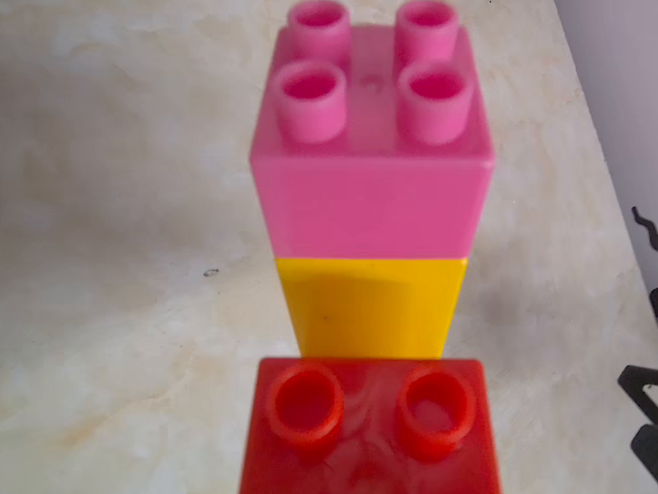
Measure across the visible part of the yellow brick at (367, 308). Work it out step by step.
Actual size ≈ 3.1 cm
Opposite edges: (289, 308), (455, 309)
Size in pixels = sqrt((455 - 289)^2 + (309 - 308)^2) = 166 px
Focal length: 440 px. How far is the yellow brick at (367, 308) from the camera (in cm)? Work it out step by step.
Depth = focal length * actual size / size in pixels = 440 * 3.1 / 166 = 8.2 cm
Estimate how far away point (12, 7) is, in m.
0.191
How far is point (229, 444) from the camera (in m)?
0.211
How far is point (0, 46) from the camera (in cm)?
18.5
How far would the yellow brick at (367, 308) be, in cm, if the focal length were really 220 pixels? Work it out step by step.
Depth = focal length * actual size / size in pixels = 220 * 3.1 / 166 = 4.1 cm
